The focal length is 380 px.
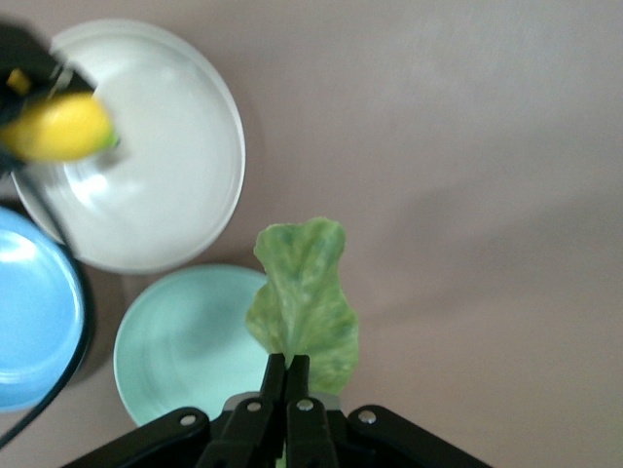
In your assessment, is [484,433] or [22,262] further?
[484,433]

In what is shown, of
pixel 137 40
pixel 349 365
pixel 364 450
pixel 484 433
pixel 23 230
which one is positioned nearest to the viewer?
pixel 364 450

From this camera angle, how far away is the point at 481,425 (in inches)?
14.60

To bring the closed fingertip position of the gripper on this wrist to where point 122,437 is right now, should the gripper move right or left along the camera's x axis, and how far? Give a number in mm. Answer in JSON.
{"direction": "left", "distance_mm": 42}

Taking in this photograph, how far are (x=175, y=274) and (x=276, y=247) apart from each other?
215 millimetres

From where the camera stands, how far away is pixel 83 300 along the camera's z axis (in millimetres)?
344

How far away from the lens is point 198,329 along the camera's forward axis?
0.352 metres

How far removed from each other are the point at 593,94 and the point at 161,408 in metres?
0.478

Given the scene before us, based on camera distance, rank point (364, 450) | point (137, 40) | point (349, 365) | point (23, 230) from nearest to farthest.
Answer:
point (364, 450) → point (349, 365) → point (137, 40) → point (23, 230)

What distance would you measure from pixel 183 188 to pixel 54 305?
17.2 centimetres

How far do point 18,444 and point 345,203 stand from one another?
16.63 inches

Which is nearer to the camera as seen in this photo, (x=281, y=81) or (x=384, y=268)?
(x=281, y=81)

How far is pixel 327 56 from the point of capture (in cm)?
31.2

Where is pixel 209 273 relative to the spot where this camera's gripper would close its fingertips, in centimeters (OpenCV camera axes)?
(-7.9, -2.7, 16.1)

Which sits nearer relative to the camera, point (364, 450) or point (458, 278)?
point (364, 450)

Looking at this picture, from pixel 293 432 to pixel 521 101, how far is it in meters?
0.325

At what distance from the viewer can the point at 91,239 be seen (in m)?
0.334

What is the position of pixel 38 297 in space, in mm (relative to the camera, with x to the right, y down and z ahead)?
(-261, 59, 354)

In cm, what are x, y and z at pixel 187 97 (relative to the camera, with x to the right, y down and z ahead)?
(-10.5, -11.4, 31.0)

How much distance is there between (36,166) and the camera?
12.65 inches

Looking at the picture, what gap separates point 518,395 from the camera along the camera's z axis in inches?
14.31

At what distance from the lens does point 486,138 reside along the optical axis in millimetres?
320

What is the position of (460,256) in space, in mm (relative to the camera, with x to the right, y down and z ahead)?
(133, 19, 340)

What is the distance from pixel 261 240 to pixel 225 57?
8.33 inches

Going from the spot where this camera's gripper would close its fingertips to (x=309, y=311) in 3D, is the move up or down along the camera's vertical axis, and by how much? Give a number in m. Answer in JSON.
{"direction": "up", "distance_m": 0.028}

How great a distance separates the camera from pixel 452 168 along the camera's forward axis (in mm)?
326

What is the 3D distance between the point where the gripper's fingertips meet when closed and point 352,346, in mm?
30
